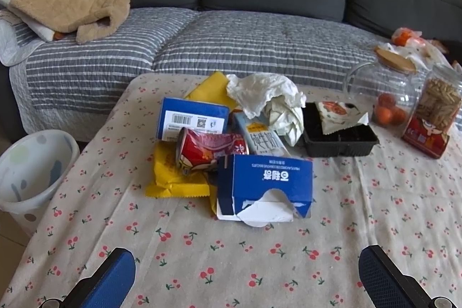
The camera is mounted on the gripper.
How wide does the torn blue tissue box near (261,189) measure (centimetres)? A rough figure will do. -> 10 centimetres.
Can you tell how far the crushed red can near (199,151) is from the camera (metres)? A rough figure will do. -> 0.29 metres.
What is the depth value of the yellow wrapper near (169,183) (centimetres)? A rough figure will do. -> 27 centimetres.
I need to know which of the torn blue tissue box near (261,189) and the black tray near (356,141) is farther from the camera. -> The black tray.
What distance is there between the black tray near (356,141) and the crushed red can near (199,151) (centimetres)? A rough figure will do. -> 23 centimetres.
